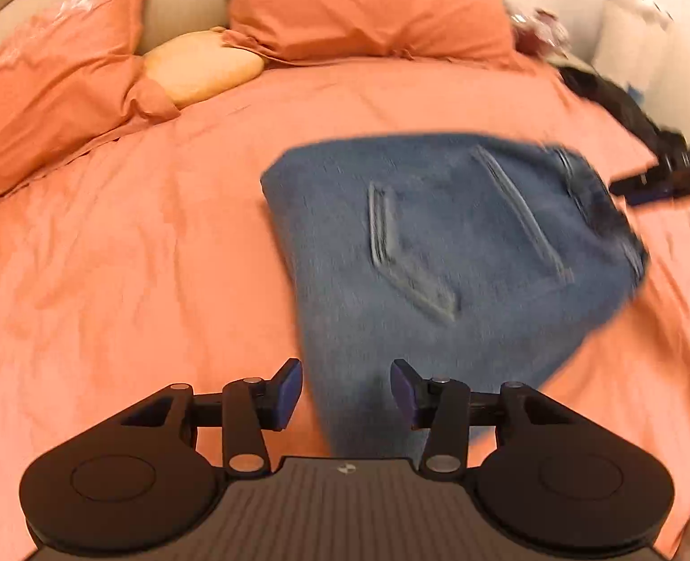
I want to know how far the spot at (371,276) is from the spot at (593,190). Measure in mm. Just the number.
246

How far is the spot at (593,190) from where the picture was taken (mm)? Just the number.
245

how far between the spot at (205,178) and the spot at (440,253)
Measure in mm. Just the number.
273

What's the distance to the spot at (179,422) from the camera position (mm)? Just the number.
65

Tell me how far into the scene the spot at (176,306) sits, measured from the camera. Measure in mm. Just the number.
249

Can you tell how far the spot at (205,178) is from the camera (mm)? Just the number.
336

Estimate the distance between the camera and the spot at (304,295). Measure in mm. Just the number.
206

